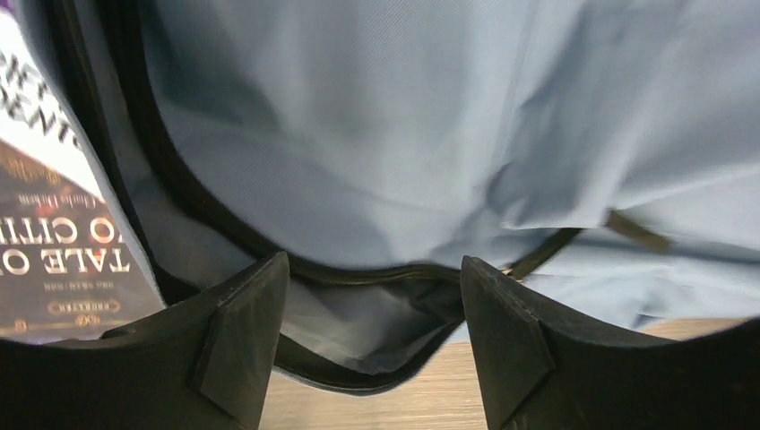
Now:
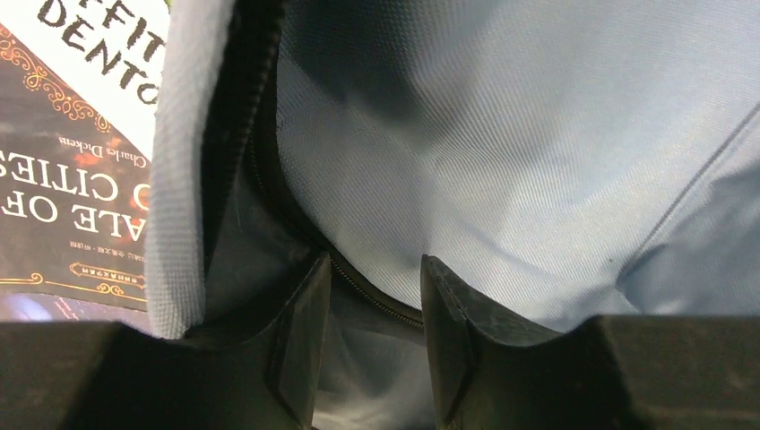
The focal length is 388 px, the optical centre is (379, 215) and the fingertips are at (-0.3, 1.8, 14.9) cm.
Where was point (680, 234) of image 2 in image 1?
[514, 152]
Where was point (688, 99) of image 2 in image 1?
[484, 51]
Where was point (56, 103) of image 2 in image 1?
[11, 170]
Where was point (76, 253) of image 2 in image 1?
[51, 294]
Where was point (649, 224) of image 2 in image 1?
[490, 151]
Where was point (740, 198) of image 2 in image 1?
[536, 114]
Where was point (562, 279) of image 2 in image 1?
[444, 212]
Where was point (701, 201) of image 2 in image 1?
[517, 124]
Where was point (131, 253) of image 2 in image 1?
[99, 283]
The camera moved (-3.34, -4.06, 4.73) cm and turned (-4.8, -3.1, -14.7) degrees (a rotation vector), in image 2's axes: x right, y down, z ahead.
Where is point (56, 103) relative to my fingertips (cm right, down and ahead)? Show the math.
Same point in image 1: (11, 170)
Lens distortion: small
Without the rotation = (11, 170) rotated by (4.8, 3.1, 14.7) degrees = (68, 52)
Parallax in y = 52 - 103 = -51 px
Pixels from centre = 52 - 215 = -163 px
Depth = (focal length * move down - pixels from centre * move ahead) / parallax = (388 * (-4.06) - (-163) * 4.73) / (-51) = (-1575.28 - (-770.99)) / (-51) = -804.29 / (-51) = 15.8 cm
Right of the camera: about -13.3 cm
Down from the camera: about -4.7 cm
Offset = (right, down, depth) - fingertips = (-13.3, -4.7, 15.8) - (-0.3, 1.8, 14.9) = (-13.0, -6.5, 0.9) cm
If I closed now, would that point be between the fingertips? no
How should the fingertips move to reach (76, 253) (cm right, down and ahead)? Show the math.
Same point in image 1: (51, 294)
Lens distortion: small
Without the rotation = (51, 294) rotated by (4.8, 3.1, 14.7) degrees = (82, 180)
Parallax in y = 180 - 253 = -73 px
Pixels from centre = 180 - 215 = -35 px
Depth = (focal length * move down - pixels from centre * move ahead) / parallax = (388 * (-4.06) - (-35) * 4.73) / (-73) = (-1575.28 - (-165.55)) / (-73) = -1409.73 / (-73) = 19.3 cm
Right of the camera: about -15.3 cm
Down from the camera: about 1.9 cm
Offset = (right, down, depth) - fingertips = (-15.3, 1.9, 19.3) - (-0.3, 1.8, 14.9) = (-15.0, 0.1, 4.4) cm
If I closed now, would that point be between the fingertips? no
